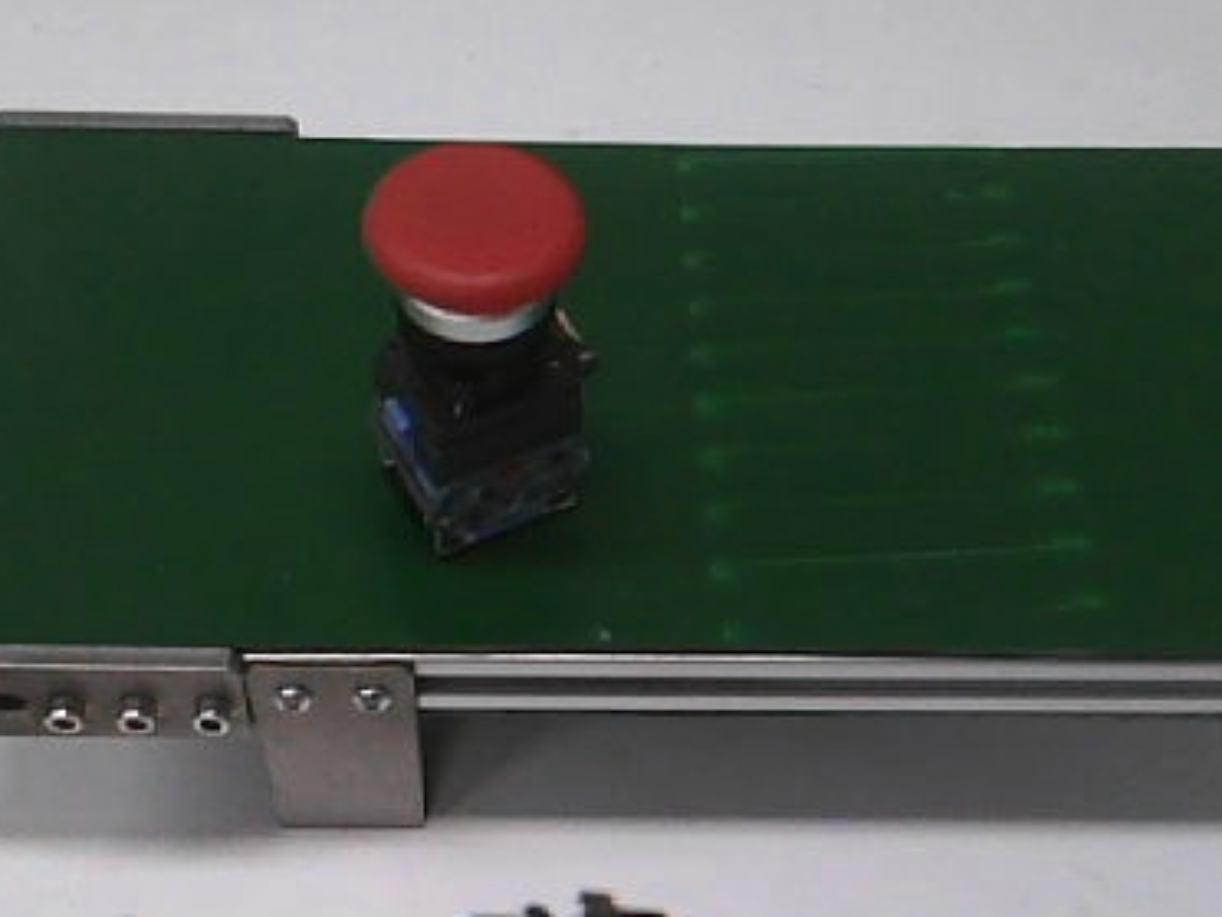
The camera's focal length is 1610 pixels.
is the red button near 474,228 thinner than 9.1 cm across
Yes
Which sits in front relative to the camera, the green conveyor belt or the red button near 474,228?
The red button, I think.
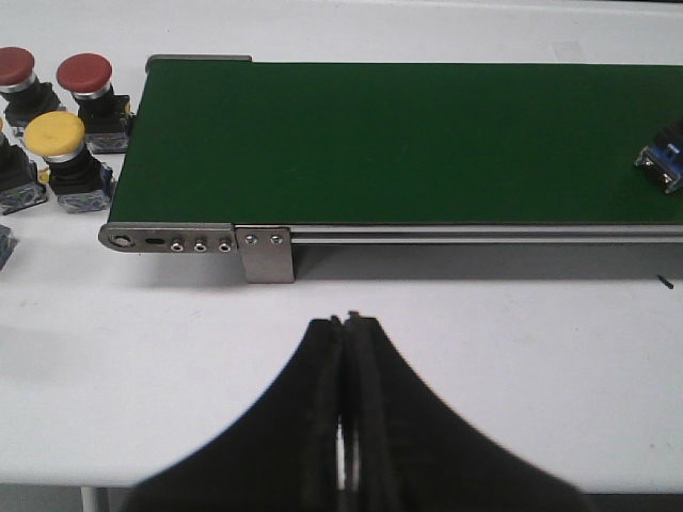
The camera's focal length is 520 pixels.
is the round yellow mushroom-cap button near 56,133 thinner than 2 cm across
No
